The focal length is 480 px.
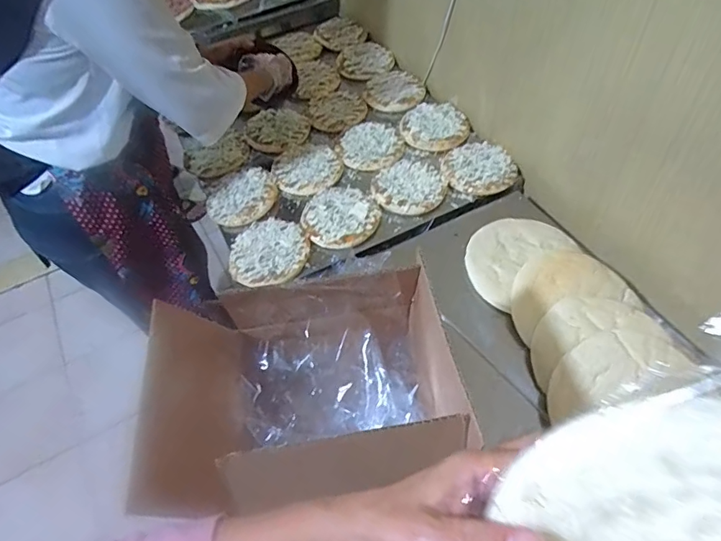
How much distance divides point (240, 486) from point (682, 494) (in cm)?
31.8

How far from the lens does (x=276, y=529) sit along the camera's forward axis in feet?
0.886

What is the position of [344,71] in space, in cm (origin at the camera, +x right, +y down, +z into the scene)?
(-4.1, -52.1, 125.6)

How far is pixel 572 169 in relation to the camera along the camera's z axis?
86.4 cm

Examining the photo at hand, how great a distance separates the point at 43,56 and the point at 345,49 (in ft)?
2.749

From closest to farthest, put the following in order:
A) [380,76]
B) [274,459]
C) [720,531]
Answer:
[720,531] < [274,459] < [380,76]

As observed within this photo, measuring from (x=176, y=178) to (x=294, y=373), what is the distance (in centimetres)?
157.9

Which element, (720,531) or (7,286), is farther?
(7,286)

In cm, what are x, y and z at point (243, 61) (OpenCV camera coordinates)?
(-23.8, -42.3, 97.4)

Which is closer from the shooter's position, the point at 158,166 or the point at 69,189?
the point at 69,189

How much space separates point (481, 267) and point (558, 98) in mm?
326

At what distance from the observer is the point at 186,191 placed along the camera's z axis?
195.6cm

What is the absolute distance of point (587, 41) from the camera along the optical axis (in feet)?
2.429

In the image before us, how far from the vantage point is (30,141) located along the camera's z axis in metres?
0.722

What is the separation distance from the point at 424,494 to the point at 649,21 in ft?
2.239

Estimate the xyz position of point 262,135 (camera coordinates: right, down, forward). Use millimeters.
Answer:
(-221, -306, 1087)

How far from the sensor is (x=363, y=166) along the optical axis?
1.018 metres

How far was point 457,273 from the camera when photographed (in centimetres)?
87.2

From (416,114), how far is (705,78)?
608 millimetres

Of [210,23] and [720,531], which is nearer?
[720,531]

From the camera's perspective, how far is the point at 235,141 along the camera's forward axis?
107.1cm

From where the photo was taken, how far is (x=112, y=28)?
2.138ft

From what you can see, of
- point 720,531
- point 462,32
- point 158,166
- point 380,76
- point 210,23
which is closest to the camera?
point 720,531
